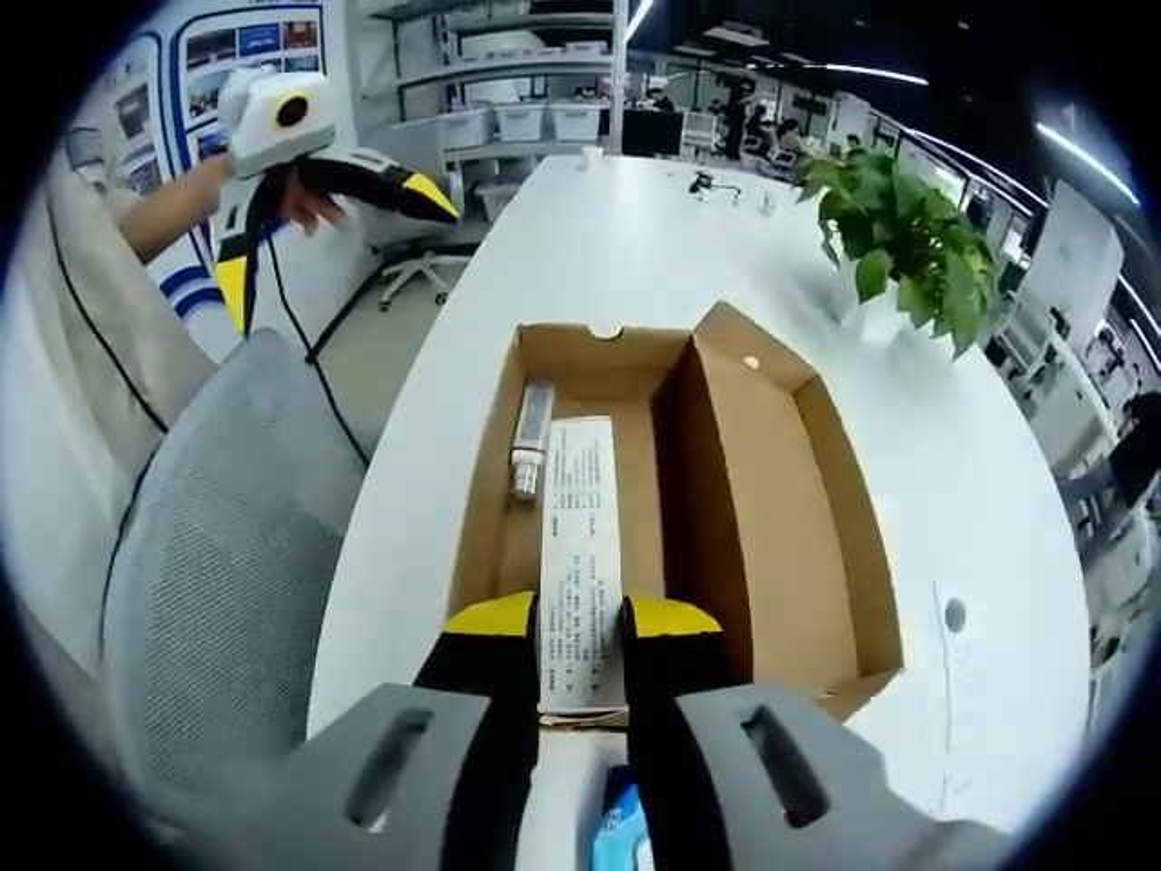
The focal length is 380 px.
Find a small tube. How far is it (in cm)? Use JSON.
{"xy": [530, 443], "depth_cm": 31.0}
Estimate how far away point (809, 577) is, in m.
0.216
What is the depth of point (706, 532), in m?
0.242
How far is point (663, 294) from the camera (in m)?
0.519
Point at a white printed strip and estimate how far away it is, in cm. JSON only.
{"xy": [583, 675], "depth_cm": 9.5}
